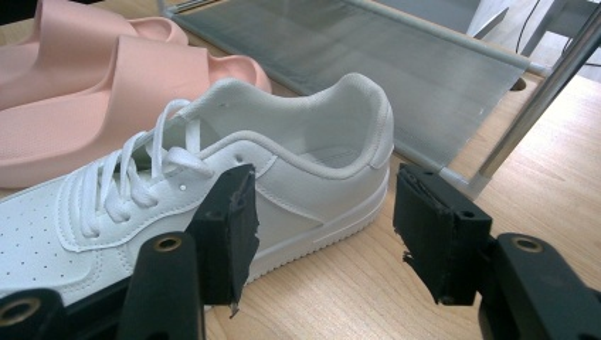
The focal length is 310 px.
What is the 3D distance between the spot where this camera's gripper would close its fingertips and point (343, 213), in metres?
0.088

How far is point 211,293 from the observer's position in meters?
0.075

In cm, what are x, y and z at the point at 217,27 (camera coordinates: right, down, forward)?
(-11.6, -20.4, 43.7)

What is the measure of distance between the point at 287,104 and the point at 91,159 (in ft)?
0.556

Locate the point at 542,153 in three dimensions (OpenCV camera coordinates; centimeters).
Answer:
(23.6, -1.7, 29.6)

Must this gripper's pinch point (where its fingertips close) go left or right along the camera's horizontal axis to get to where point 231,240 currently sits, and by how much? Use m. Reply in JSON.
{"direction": "left", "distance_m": 0.025}

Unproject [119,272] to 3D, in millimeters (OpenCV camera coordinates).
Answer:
(-90, 51, 153)

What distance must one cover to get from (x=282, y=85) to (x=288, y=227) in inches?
8.54

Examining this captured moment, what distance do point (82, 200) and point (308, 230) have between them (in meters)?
0.124

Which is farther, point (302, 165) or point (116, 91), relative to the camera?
point (116, 91)

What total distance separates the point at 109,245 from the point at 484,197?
27.2 centimetres

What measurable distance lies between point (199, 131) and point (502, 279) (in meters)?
0.162

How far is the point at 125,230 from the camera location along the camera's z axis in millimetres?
152

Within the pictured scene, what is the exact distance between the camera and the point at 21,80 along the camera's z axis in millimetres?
327

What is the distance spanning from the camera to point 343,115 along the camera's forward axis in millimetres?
219

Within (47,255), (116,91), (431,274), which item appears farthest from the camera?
(116,91)

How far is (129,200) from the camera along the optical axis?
0.154m

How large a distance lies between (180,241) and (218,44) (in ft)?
1.264

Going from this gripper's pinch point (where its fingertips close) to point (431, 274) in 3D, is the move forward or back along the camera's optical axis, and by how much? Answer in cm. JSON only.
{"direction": "back", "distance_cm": 3.4}

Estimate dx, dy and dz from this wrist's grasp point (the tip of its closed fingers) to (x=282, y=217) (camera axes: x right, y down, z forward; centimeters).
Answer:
(-1.8, 1.8, 6.0)

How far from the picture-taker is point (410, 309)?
7.76 inches

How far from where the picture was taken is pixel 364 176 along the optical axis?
18.2 cm

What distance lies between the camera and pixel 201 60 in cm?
27.8

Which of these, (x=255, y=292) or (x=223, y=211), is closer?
(x=223, y=211)

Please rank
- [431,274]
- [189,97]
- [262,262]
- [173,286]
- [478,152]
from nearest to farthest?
1. [173,286]
2. [431,274]
3. [262,262]
4. [189,97]
5. [478,152]

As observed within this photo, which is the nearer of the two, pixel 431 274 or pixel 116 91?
pixel 431 274

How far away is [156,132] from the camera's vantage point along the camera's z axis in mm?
166
